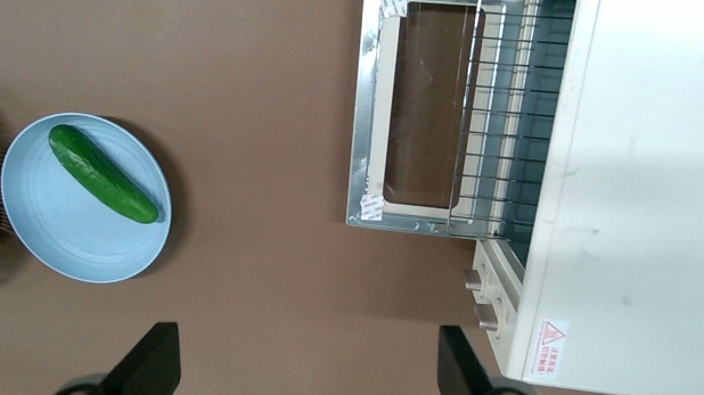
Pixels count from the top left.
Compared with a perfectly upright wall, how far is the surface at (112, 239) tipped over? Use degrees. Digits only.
89
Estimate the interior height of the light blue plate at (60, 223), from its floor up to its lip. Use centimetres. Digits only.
1.9
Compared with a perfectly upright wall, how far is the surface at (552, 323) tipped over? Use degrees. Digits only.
88
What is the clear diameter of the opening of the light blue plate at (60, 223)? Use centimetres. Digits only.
21.3
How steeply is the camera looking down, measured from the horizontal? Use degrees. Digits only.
73
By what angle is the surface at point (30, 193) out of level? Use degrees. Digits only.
21
